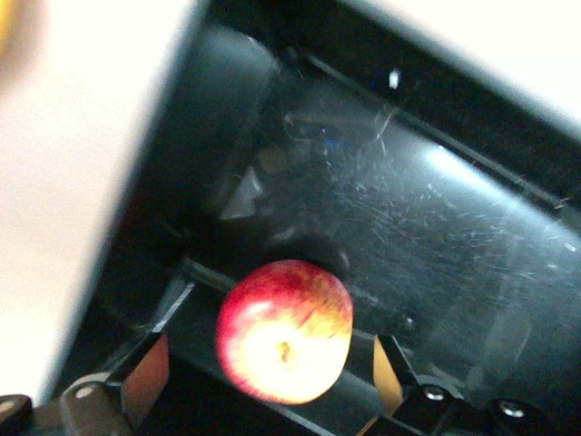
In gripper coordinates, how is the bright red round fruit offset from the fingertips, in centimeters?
0.7 cm to the right; 1.4 cm up; 0.6 cm forward.
